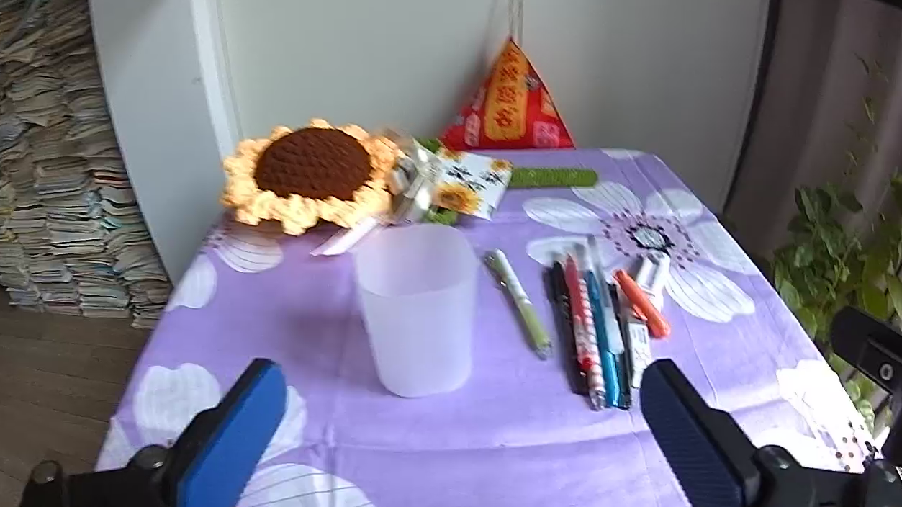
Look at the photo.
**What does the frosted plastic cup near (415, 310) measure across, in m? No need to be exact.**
0.07 m

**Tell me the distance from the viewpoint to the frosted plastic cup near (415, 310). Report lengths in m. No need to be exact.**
0.24 m

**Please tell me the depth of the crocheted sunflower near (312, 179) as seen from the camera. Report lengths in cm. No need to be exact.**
42 cm

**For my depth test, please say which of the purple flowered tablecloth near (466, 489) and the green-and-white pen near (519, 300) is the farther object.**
the green-and-white pen

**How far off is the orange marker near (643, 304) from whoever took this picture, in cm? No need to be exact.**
33 cm

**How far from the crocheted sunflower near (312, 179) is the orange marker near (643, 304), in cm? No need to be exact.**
33 cm

